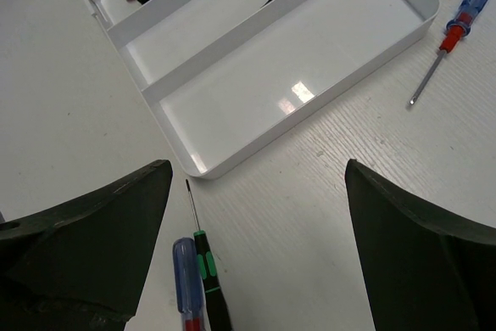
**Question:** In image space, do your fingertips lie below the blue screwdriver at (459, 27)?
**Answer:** Yes.

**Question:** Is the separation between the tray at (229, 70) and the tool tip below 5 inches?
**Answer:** no

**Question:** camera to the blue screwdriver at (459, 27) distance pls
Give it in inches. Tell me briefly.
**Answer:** 11.6 inches or so.

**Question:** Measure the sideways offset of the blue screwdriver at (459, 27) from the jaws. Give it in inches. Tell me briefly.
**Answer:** About 6.8 inches to the right.

